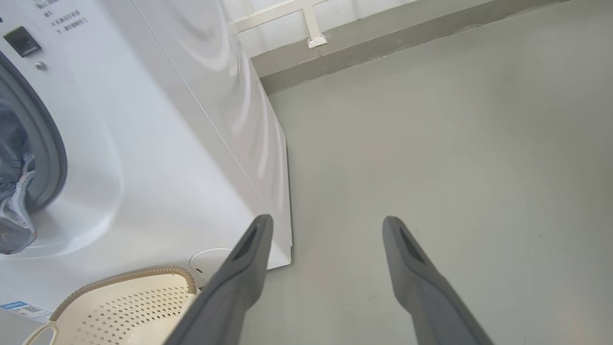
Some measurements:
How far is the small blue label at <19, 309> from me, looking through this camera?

527 mm

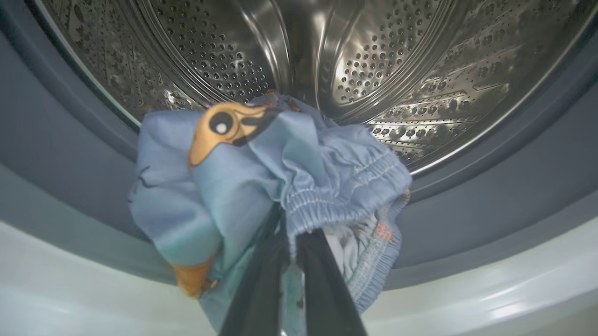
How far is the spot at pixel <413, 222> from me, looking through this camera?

161 mm

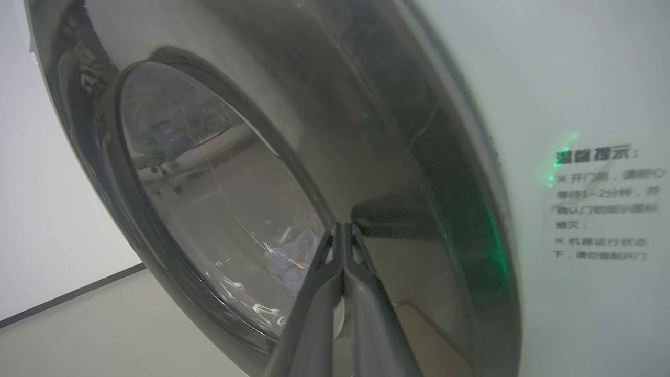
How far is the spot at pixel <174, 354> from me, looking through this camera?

750 mm

